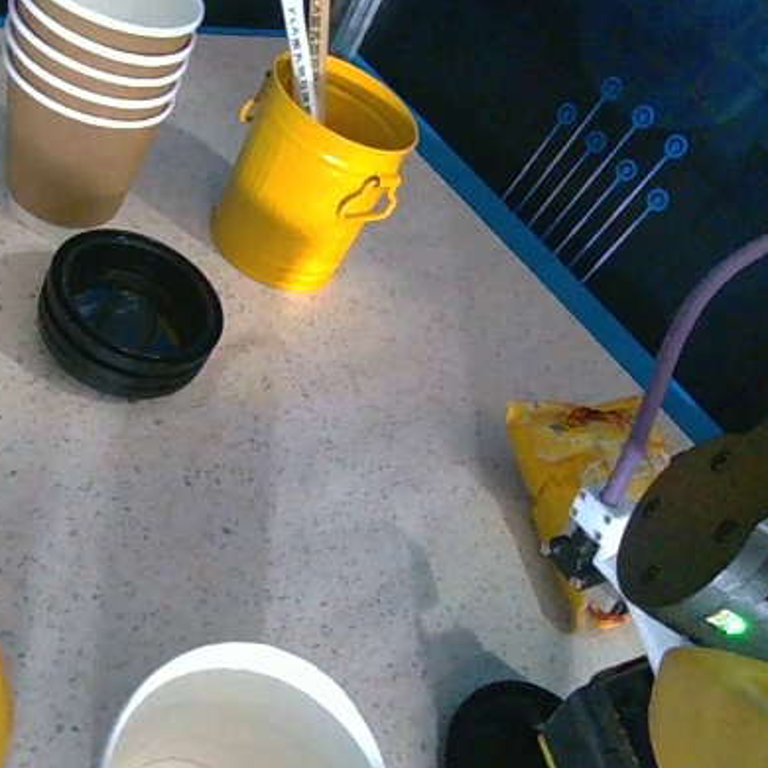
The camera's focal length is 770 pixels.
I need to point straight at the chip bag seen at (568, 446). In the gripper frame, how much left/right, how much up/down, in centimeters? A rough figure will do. right 14; down 15
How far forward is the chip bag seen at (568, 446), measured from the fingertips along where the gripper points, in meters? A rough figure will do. 0.32
